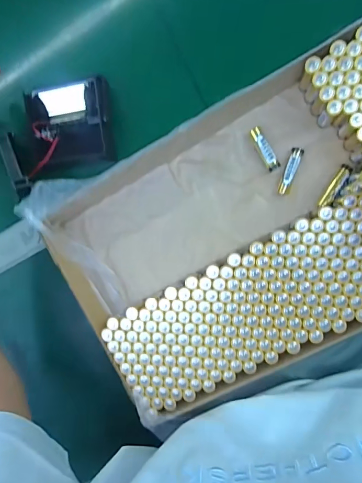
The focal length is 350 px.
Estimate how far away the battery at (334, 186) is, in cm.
36.8
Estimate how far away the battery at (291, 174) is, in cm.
37.2
